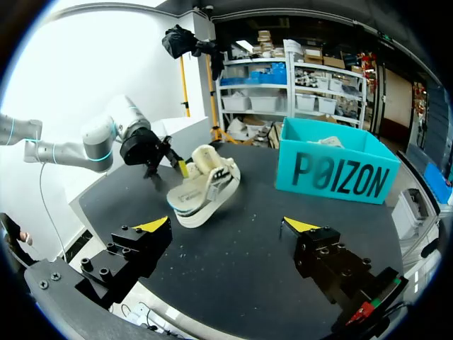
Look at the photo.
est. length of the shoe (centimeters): 19.9
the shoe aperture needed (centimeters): 11.8
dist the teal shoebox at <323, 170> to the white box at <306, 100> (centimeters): 193.3
